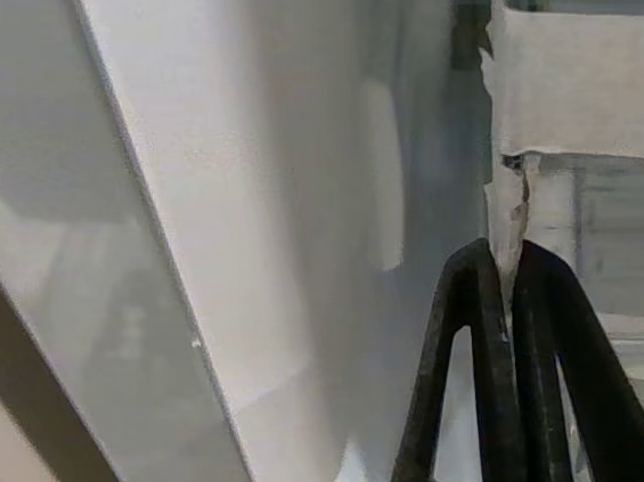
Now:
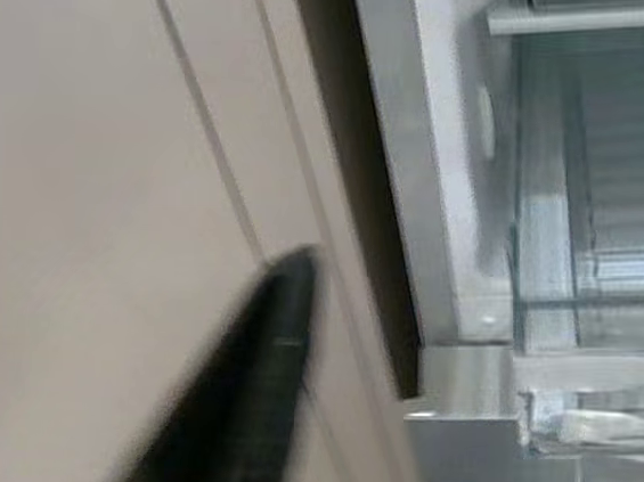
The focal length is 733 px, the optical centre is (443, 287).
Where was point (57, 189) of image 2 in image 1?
out of view
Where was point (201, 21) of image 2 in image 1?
out of view
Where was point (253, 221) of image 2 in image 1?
out of view
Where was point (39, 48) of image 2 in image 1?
out of view
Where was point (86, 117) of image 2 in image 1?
out of view
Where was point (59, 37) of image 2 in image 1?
out of view
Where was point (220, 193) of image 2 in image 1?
out of view
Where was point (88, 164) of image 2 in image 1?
out of view
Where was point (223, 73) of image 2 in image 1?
out of view
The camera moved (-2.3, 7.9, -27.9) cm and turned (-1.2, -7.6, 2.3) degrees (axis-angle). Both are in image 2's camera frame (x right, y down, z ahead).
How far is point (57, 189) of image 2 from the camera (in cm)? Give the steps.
Same point in image 1: out of view, so can't triangulate
Depth: about 44.1 cm
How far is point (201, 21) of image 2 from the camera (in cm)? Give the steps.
Same point in image 1: out of view, so can't triangulate
Depth: about 35.2 cm
